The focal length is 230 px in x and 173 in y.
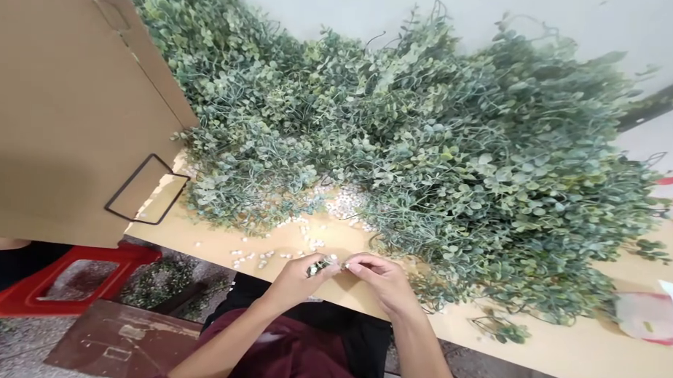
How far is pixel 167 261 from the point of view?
38.18 inches

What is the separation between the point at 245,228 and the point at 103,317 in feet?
1.576

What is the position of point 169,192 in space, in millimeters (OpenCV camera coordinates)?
(-338, 10, 421)

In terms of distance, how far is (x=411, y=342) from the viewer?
32.3 centimetres

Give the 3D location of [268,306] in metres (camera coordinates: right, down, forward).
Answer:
(-0.098, 0.226, 0.304)

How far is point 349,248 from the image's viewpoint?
1.418ft

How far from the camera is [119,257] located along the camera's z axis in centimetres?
73.9

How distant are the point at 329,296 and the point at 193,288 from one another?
89.1cm

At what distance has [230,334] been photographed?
277 mm

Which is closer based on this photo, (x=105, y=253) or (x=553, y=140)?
(x=553, y=140)

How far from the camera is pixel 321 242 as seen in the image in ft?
1.397

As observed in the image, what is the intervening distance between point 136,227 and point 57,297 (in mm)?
1165

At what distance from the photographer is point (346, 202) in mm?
488

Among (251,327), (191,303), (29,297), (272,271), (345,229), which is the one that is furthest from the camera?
(191,303)

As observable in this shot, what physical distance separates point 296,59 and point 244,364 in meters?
0.766

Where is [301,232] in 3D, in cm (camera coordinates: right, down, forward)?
(-6.9, 11.3, 43.0)

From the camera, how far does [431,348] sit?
1.044 ft

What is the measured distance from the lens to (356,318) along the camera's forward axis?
487mm

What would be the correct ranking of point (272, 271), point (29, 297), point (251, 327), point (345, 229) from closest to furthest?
point (251, 327) → point (272, 271) → point (345, 229) → point (29, 297)

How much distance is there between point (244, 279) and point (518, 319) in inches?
20.93

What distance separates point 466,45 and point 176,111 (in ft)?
1.863

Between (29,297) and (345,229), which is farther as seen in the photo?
(29,297)

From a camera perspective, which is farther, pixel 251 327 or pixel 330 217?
pixel 330 217
